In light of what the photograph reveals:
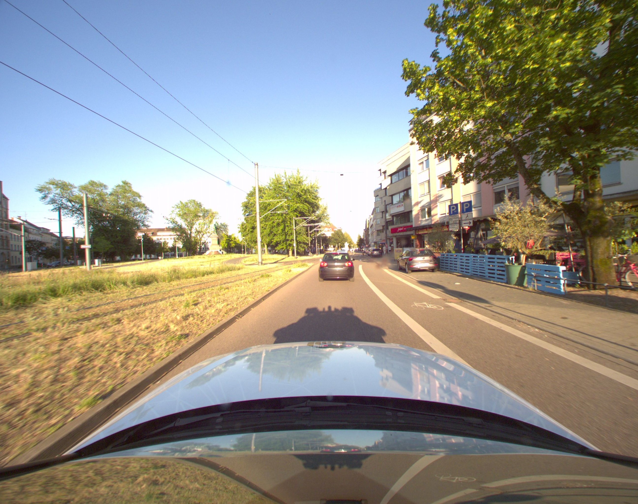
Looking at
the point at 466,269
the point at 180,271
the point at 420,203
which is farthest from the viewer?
the point at 420,203

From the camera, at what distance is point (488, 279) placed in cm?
957

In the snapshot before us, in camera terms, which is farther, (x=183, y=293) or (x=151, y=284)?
(x=151, y=284)

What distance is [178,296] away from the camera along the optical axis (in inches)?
328

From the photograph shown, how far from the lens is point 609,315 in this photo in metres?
4.85

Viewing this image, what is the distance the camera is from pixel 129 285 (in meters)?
10.5

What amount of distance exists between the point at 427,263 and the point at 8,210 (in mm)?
113683

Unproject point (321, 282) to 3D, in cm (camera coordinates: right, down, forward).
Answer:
(-7, 145, 1084)

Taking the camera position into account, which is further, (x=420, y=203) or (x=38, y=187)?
(x=38, y=187)

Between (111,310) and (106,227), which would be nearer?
(111,310)

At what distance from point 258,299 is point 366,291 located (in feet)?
12.8

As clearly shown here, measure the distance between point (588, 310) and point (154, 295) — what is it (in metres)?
12.6

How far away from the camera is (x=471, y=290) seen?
8183mm

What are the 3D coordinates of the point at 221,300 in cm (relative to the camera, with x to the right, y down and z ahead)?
(-295, 144, 691)

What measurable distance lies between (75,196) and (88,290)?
72.5 meters

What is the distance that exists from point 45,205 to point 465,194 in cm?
7835

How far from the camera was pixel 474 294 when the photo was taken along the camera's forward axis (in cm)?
764

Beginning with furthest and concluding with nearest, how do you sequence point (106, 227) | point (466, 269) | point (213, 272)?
point (106, 227)
point (213, 272)
point (466, 269)

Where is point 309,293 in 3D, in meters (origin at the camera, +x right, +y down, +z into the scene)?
(-0.48, 1.48, 8.33)

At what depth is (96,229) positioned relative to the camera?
57854 millimetres

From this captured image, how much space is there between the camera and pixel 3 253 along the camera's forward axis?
218ft

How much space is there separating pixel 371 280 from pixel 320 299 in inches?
198

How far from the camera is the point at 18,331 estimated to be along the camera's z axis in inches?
190
